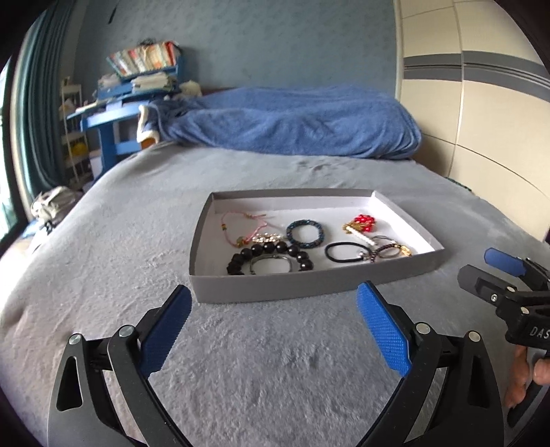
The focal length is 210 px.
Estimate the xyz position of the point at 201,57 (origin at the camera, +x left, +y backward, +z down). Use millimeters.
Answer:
(578, -1196, -1335)

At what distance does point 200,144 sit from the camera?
846 millimetres

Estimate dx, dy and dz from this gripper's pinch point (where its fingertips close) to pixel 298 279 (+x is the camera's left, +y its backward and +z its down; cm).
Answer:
(-1.9, -4.3, 0.8)

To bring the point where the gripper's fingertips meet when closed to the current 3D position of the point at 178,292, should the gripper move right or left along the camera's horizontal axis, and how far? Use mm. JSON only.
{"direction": "left", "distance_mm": 49}

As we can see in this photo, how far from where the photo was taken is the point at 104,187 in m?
0.39

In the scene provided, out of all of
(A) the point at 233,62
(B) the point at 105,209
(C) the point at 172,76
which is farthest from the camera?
(A) the point at 233,62

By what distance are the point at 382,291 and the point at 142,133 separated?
1010mm

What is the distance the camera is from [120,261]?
21.2 centimetres

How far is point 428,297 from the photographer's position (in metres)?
0.18

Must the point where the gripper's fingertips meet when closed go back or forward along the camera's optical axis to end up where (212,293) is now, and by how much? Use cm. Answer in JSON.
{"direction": "forward", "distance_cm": 4.0}

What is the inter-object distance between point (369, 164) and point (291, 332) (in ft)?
2.50

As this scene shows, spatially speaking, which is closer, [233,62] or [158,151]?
[158,151]

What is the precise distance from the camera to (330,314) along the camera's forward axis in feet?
0.57

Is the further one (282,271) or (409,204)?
(409,204)

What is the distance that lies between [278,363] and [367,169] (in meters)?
0.68

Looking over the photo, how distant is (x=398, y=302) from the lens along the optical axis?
18.3 centimetres

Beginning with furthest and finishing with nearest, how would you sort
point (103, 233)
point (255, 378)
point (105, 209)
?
point (105, 209)
point (103, 233)
point (255, 378)

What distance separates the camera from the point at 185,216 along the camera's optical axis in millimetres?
320

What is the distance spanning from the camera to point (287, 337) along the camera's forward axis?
0.15 metres

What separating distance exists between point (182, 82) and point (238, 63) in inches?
18.13

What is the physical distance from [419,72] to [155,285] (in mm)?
2167

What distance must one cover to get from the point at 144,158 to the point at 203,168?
22.9 cm

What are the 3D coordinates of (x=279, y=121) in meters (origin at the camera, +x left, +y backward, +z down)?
(-0.020, -0.845, -0.462)

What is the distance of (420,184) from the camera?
1.891 feet

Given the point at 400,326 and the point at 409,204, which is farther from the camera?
the point at 409,204

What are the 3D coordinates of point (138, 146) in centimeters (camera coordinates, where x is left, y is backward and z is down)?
(111.1, -136.0, -65.6)

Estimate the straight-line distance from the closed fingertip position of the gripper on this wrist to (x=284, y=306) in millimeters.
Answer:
65
